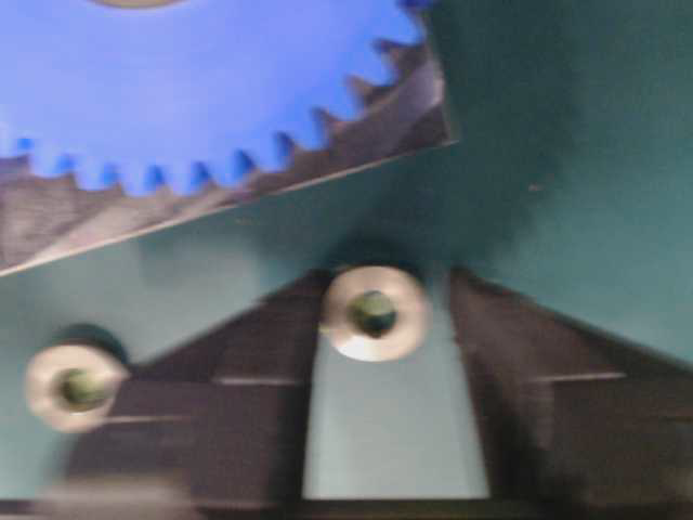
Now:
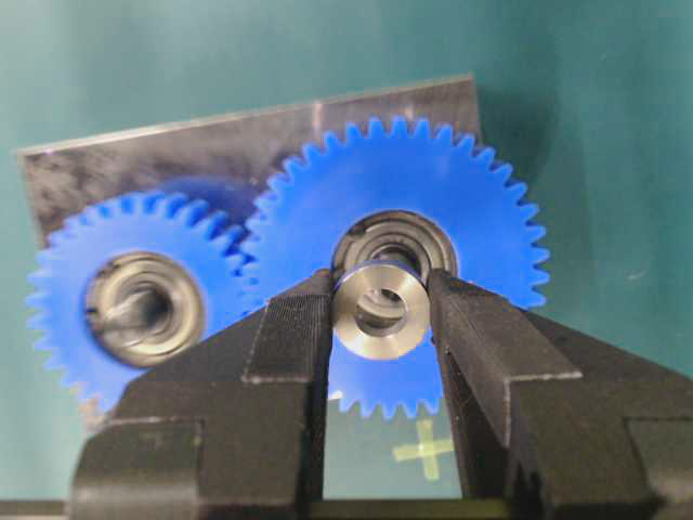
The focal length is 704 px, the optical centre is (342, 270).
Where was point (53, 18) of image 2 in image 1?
out of view
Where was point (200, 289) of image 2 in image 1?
out of view
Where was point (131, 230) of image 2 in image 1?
out of view
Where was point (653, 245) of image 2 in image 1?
out of view
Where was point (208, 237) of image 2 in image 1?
out of view
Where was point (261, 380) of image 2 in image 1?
on the gripper
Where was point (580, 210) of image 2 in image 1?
out of view
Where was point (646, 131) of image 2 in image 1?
out of view
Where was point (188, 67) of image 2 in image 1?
out of view
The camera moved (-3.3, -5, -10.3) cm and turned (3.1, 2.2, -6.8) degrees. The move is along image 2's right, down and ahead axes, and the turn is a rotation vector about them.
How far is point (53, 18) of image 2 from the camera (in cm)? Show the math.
In image 1: out of view, so can't triangulate
Estimated depth ≈ 24.0 cm
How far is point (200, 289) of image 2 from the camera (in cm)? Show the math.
In image 1: out of view, so can't triangulate
Estimated depth ≈ 19.3 cm
